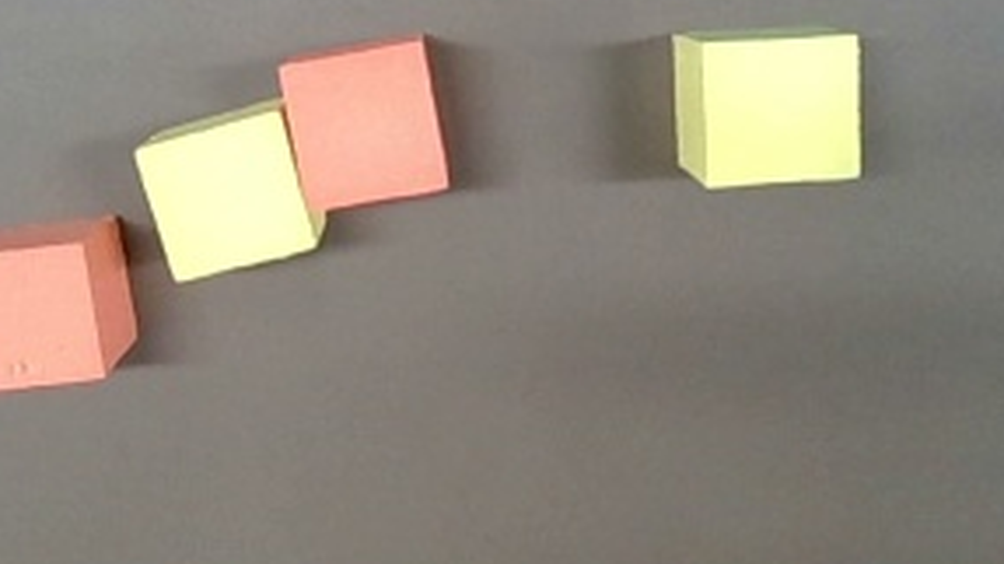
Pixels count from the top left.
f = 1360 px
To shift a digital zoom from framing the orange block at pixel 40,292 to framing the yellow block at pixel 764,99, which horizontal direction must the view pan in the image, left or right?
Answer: Right.
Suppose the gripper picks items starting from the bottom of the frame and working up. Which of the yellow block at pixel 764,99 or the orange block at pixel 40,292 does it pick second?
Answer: The yellow block.
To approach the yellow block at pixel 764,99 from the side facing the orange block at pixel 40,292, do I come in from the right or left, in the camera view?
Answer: Left.
